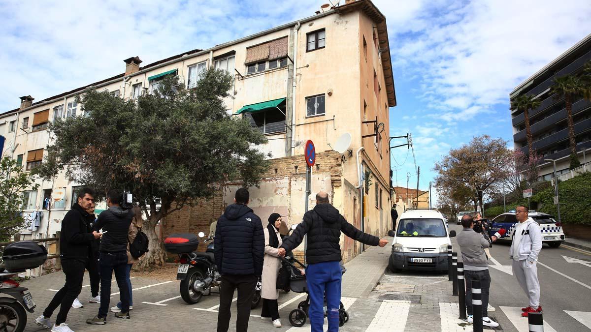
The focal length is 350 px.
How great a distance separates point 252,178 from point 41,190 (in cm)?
2336

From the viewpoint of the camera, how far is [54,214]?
26.0 meters

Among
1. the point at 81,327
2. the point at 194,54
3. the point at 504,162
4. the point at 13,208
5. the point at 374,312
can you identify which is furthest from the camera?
the point at 504,162

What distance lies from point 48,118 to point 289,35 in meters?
23.2

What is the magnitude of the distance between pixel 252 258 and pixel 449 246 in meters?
7.56

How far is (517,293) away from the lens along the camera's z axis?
7918 millimetres

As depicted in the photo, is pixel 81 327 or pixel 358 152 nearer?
pixel 81 327

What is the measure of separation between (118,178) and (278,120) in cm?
884

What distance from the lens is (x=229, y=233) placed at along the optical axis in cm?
430

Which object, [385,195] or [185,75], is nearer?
[185,75]

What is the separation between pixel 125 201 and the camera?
18.7 feet

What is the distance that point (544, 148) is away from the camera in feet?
153

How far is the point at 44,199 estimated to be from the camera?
27031mm

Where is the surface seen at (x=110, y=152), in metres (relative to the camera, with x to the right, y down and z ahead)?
(-6.04, -0.45, 11.30)

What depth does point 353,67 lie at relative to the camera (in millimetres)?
16391

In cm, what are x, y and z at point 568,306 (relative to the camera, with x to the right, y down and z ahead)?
(537, 276, 683)

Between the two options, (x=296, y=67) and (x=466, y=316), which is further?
(x=296, y=67)

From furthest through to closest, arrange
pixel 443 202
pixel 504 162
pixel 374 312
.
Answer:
pixel 443 202
pixel 504 162
pixel 374 312

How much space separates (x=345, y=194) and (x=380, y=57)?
590 inches

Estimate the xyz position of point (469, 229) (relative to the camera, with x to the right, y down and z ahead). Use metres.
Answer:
(3.06, 1.12, 6.11)

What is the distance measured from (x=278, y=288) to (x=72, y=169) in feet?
35.5

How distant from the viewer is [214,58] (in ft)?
68.7

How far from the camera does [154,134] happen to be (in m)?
11.0
